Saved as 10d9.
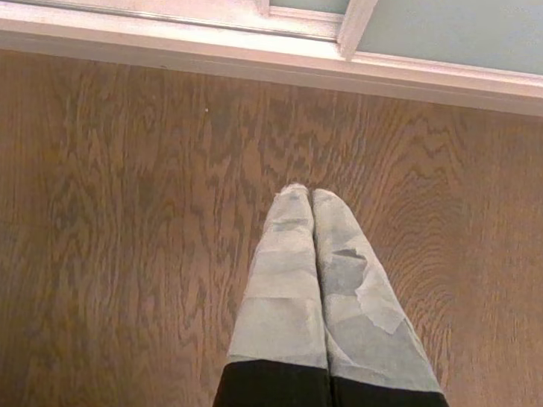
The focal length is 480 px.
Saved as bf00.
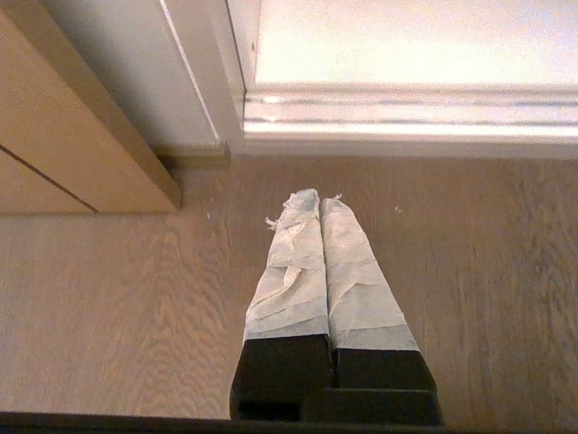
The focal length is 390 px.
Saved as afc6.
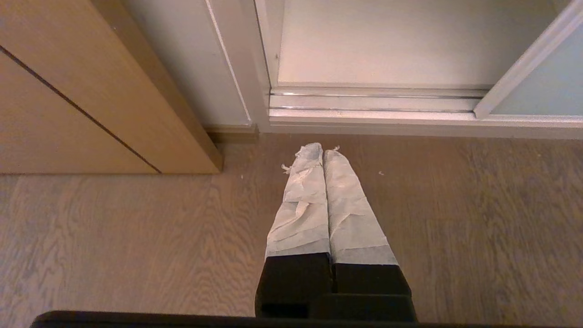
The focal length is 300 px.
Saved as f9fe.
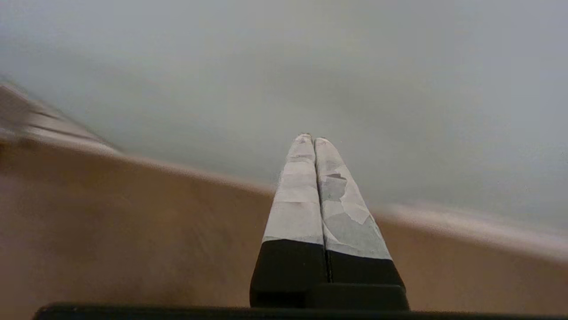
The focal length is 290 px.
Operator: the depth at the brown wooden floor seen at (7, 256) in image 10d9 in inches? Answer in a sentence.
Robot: From the look of it, the brown wooden floor seen at (7, 256) in image 10d9 is 24.0 inches from the camera.
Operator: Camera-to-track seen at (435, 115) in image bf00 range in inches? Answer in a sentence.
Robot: From where the picture was taken, the track seen at (435, 115) in image bf00 is about 29.1 inches away.
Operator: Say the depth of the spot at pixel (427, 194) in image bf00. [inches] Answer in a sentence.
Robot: The spot at pixel (427, 194) in image bf00 appears at a camera distance of 30.0 inches.
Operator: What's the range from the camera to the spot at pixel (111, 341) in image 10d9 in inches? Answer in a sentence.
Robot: The distance from the camera to the spot at pixel (111, 341) in image 10d9 is 23.8 inches.
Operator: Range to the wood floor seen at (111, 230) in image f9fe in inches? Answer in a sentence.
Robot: The range from the camera to the wood floor seen at (111, 230) in image f9fe is 35.4 inches.
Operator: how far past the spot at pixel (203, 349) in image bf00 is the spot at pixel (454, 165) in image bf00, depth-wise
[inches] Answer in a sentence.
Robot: The depth offset of the spot at pixel (454, 165) in image bf00 relative to the spot at pixel (203, 349) in image bf00 is 4.1 inches.
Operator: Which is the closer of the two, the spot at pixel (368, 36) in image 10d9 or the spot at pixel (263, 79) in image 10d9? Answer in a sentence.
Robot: Of the spot at pixel (368, 36) in image 10d9 and the spot at pixel (263, 79) in image 10d9, the one in front from the camera's view is the spot at pixel (368, 36) in image 10d9.
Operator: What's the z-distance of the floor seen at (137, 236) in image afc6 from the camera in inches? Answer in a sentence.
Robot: The camera sees the floor seen at (137, 236) in image afc6 at a depth of 28.9 inches.
